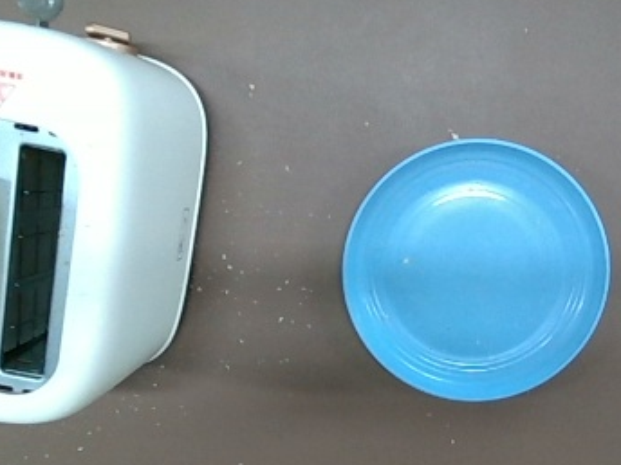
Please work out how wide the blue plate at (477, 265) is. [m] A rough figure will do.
0.20 m

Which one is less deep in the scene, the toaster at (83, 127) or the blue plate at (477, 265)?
the toaster

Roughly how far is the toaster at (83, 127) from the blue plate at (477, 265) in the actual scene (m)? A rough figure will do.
0.29 m

